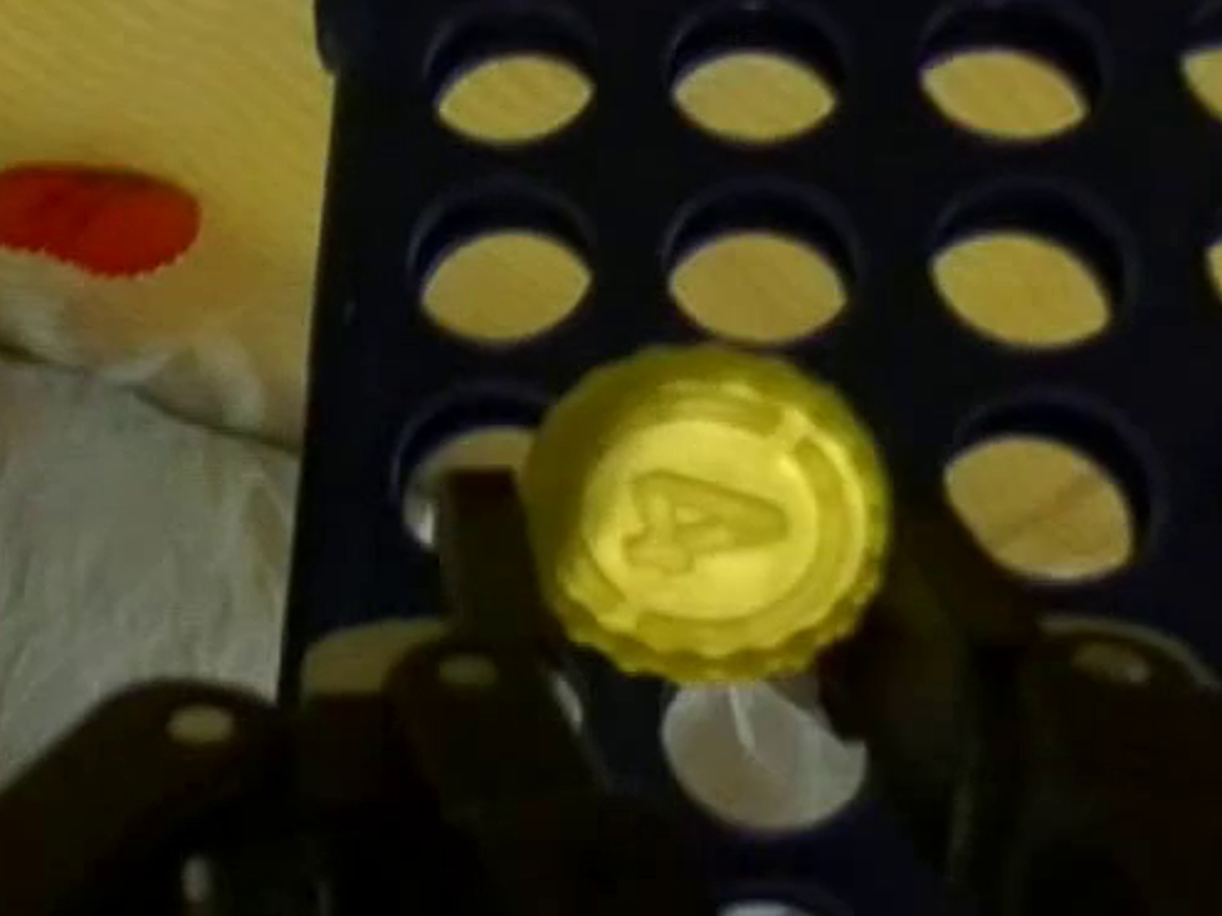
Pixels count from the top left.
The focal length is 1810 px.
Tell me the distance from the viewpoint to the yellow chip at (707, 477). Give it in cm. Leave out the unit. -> 16
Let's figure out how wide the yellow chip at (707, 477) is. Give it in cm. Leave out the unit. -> 3
